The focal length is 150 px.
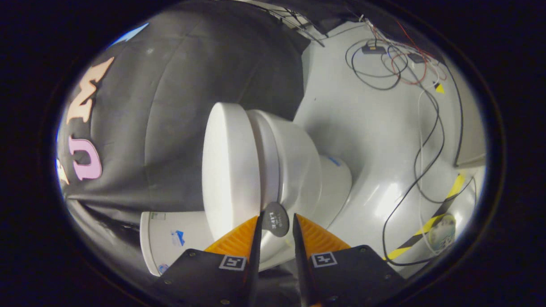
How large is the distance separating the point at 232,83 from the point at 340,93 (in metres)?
0.38

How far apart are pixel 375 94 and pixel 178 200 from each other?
912 millimetres

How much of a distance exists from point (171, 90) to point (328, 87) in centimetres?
54.9

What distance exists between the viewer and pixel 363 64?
1.041 ft

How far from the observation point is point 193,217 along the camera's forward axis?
1.511 feet

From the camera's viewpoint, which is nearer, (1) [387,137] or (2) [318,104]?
(1) [387,137]

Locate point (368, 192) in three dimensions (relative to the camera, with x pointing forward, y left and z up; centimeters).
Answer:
(31.1, -25.0, -11.1)

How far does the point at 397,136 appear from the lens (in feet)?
0.86

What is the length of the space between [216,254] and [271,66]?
0.66 metres

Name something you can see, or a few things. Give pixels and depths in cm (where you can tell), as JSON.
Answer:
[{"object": "pale floor", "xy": [366, 130], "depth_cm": 33.7}, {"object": "pedestal", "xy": [337, 183]}, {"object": "white cistern", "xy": [173, 241], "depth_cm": 32.3}, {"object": "toilet lid", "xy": [229, 168]}, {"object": "white toilet", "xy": [294, 174]}]

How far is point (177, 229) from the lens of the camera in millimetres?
379

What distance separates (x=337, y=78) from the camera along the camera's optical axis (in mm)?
412

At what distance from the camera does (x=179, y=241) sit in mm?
335

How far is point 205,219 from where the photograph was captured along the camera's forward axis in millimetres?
473

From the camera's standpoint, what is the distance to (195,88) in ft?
1.37

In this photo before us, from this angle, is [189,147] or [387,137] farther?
[189,147]

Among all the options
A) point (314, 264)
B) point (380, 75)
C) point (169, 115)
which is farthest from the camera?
point (169, 115)

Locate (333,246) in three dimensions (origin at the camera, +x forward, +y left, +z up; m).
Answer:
(0.073, -0.040, -0.070)
